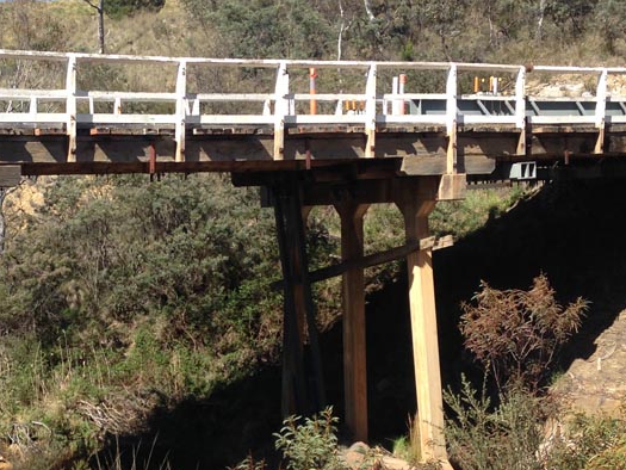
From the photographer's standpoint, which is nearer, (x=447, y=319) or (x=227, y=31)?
(x=447, y=319)

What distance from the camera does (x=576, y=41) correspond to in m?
38.9

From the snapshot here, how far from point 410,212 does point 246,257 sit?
9.21 m

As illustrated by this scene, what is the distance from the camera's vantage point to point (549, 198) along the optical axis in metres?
22.8

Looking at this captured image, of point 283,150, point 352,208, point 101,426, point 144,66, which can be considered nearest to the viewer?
point 283,150

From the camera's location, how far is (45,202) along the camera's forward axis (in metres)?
25.5

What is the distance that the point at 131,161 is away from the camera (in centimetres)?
1167

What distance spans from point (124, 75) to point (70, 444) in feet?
56.8

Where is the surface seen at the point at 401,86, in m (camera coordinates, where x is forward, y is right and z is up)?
(14.78, 1.30, 2.21)

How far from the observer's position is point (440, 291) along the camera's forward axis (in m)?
21.2

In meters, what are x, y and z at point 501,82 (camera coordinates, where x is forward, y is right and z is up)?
(32.35, 6.03, 4.91)

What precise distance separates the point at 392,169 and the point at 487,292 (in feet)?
7.35

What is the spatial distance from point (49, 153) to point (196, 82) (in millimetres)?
23108

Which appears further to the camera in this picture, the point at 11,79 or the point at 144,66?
the point at 144,66

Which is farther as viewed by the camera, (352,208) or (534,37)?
(534,37)

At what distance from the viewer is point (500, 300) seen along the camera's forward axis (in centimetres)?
1410

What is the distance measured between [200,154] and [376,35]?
28.7m

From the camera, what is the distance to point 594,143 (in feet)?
52.0

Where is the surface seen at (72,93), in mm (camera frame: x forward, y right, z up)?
(10755, -2688, 1580)

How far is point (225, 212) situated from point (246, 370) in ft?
13.2

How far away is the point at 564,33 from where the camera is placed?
39.1 metres

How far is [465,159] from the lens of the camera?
1446cm

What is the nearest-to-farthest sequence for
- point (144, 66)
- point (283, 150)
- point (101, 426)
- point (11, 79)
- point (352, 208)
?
point (283, 150), point (352, 208), point (101, 426), point (11, 79), point (144, 66)
